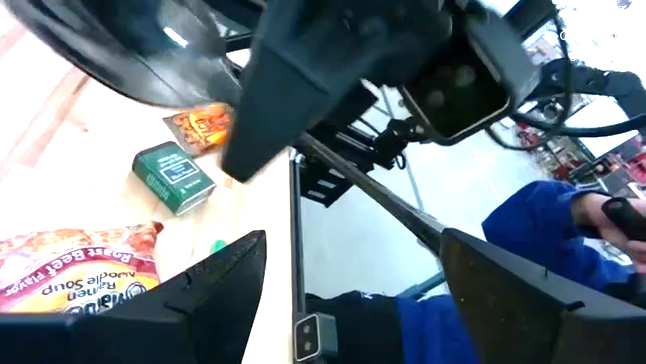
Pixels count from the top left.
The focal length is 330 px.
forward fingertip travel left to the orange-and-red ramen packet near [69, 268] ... 129 millimeters
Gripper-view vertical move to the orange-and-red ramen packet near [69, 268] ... down
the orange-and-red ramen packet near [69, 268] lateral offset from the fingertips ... 220 millimeters left
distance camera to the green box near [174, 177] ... 386 millimeters
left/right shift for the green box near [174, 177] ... 191 millimeters left
